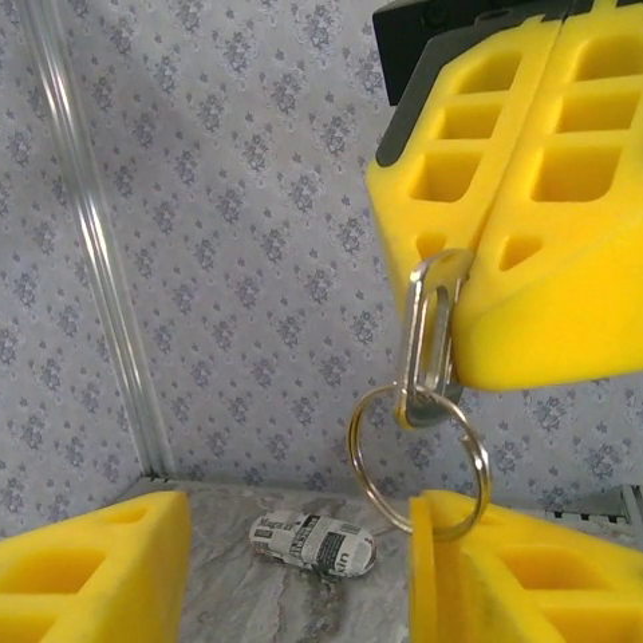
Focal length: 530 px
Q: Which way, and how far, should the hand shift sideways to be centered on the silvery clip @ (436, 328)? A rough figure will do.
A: Right 17 millimeters.
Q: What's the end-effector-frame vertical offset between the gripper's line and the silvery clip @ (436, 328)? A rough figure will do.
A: Up 41 millimeters.
